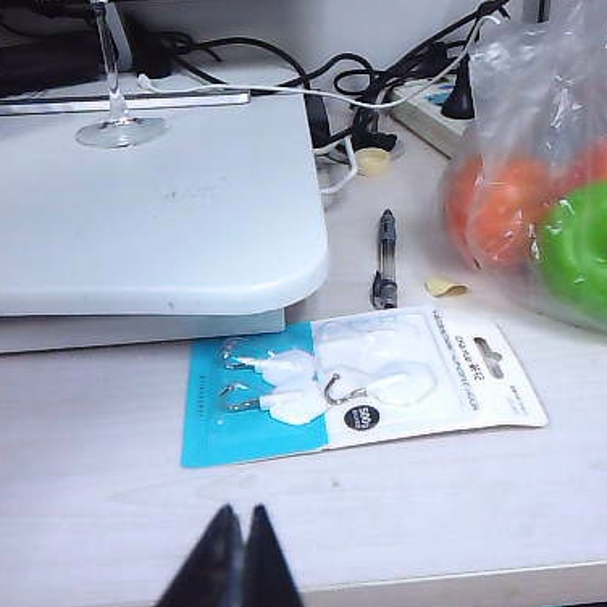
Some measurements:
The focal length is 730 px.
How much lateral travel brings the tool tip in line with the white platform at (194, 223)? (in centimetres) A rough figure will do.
left 7 cm
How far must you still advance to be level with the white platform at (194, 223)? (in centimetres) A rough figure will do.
32 cm
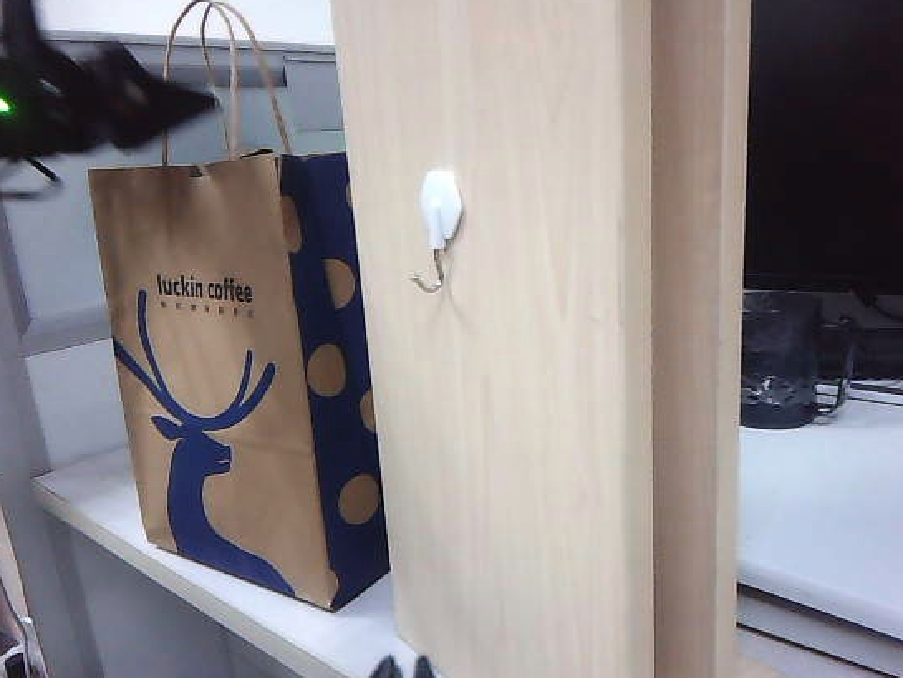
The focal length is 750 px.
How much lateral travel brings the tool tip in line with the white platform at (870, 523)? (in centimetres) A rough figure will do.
right 24 cm
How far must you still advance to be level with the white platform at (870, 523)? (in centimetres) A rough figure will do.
28 cm
